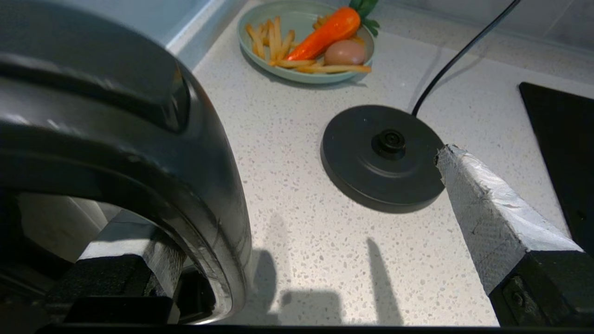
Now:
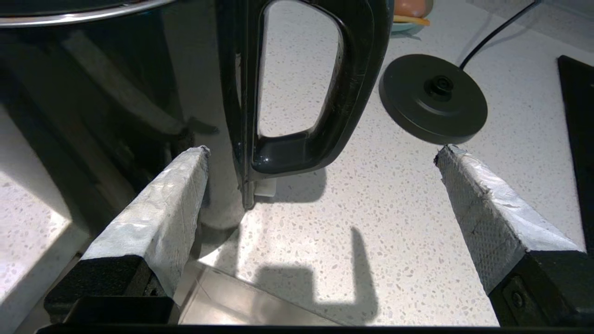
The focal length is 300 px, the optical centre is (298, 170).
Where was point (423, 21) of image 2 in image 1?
[364, 68]
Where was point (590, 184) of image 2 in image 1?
[586, 235]
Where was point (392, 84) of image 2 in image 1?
[334, 147]
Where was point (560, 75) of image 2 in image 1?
[525, 103]
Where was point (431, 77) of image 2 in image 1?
[378, 133]
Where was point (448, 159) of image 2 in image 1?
on the gripper
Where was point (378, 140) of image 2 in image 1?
[322, 221]
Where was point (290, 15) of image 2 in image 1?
[214, 79]
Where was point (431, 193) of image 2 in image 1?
[394, 283]
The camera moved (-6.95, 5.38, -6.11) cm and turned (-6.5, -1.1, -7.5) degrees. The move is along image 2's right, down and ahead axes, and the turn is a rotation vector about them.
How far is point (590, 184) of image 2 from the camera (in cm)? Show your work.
Match in image 1: (586, 235)
Lens distortion: small
Corrected for the turn = (586, 235) rotated by (6.5, 1.1, 7.5) degrees = (581, 238)
Parallax in y = 238 - 184 = 54 px
Pixels from centre = 238 - 170 = 68 px
Depth = (focal length * move down - pixels from centre * move ahead) / parallax = (300 * 5.38 - 68 * (-6.11)) / 54 = (1614 - (-415.48)) / 54 = 2029.48 / 54 = 37.6 cm
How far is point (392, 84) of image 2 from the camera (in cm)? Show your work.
Match in image 1: (334, 147)
Lens distortion: small
Corrected for the turn = (334, 147) rotated by (6.5, 1.1, 7.5) degrees = (345, 118)
Parallax in x = 345 - 392 = -47 px
Pixels from centre = 345 - 298 = 47 px
Depth = (focal length * move right - pixels from centre * move ahead) / parallax = (300 * (-6.95) - 47 * (-6.11)) / (-47) = (-2085 - (-287.17)) / (-47) = -1797.83 / (-47) = 38.3 cm
